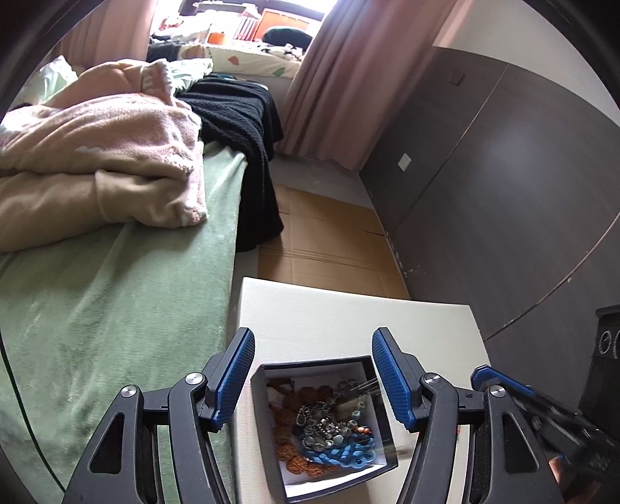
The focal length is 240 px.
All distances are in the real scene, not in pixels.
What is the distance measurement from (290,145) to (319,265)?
0.855 metres

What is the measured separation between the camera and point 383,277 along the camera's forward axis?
105.0 cm

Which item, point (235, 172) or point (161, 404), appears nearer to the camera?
point (161, 404)

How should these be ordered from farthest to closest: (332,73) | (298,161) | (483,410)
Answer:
(298,161) → (332,73) → (483,410)

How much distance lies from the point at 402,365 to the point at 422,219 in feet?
3.552

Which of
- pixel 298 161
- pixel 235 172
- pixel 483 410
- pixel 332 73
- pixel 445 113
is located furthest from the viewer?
pixel 298 161

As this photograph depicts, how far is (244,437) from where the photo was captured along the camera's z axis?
0.550 ft

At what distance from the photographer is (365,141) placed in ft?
4.451

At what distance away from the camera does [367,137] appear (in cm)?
133.1

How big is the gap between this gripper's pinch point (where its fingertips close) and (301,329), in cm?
13.6

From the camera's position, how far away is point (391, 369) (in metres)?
0.086

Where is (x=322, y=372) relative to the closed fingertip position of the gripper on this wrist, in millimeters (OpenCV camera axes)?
(11, 61, 77)

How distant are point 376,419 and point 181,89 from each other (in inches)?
39.90

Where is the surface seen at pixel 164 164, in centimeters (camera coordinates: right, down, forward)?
(-19.6, -14.0, 25.2)

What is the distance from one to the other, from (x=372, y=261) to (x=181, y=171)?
37.27 inches

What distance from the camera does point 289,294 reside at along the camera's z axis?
286 mm

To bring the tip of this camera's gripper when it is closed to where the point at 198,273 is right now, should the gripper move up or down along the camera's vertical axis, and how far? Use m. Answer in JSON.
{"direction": "up", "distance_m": 0.030}

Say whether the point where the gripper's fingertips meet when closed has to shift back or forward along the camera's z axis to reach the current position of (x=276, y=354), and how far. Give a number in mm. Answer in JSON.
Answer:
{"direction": "forward", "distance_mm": 103}

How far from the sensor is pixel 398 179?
47.46 inches

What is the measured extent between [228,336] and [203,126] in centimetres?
43.7

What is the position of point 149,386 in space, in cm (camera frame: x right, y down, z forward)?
(-14.7, 10.6, 16.0)

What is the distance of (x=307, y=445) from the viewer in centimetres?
16.6

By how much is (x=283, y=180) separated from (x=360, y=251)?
1.933 ft

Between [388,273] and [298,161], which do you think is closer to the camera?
[388,273]

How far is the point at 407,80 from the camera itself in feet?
3.309

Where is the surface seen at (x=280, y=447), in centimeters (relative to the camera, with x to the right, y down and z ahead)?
(-2.6, 15.1, 16.0)
